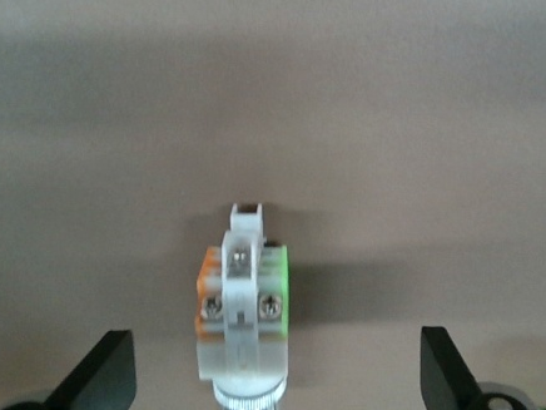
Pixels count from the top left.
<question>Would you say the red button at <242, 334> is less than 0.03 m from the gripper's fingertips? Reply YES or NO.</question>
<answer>YES.</answer>
